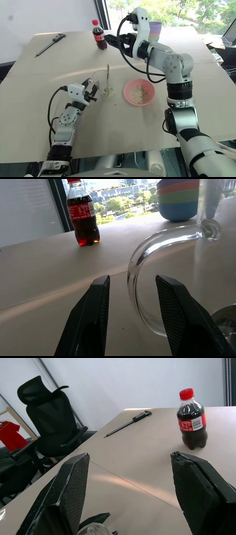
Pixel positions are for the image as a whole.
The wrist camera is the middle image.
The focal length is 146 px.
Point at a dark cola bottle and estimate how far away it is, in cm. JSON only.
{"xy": [82, 214], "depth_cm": 30.7}
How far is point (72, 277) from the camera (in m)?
0.21
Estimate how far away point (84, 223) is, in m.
0.32
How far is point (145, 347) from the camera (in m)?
0.09
